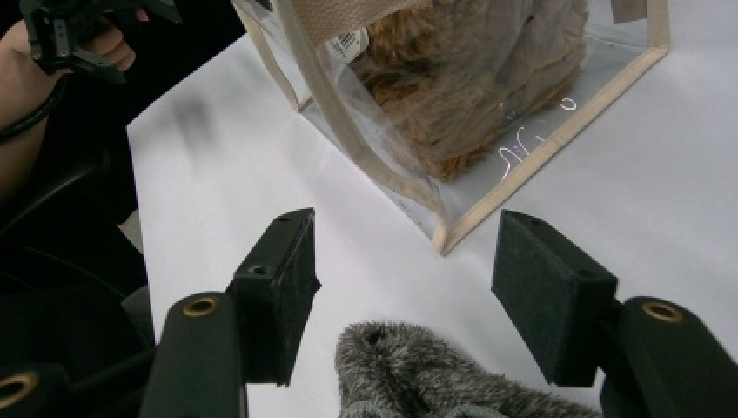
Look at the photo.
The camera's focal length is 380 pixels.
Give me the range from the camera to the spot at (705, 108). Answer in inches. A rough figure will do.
It's roughly 8 in from the lens.

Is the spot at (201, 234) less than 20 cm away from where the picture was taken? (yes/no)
no

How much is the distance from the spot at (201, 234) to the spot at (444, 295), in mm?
241 mm

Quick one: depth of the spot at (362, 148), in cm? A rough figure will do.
Somewhere near 18 cm.

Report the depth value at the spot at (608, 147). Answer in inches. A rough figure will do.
Close to 9 in.

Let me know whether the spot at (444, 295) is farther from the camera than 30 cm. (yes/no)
no

